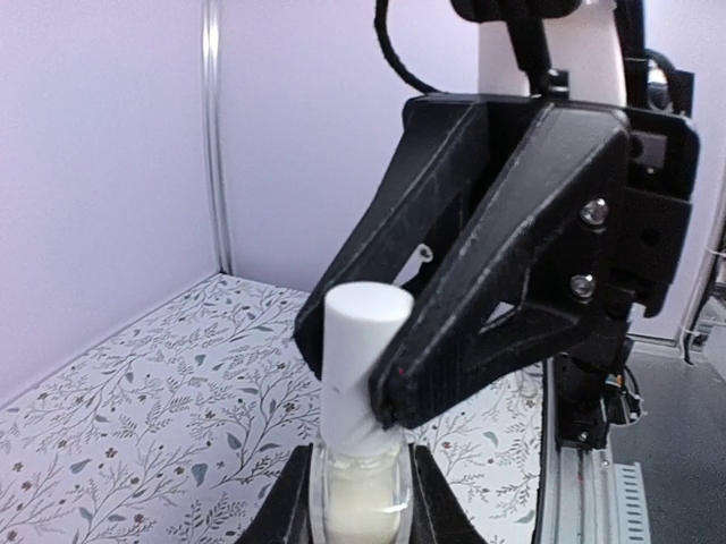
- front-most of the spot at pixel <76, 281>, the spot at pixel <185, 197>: spot at pixel <76, 281>
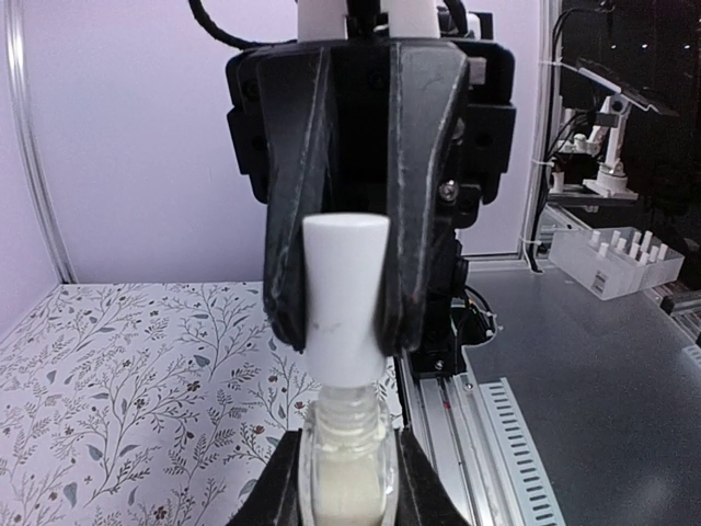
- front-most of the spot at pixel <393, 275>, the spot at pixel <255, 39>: spot at pixel <393, 275>
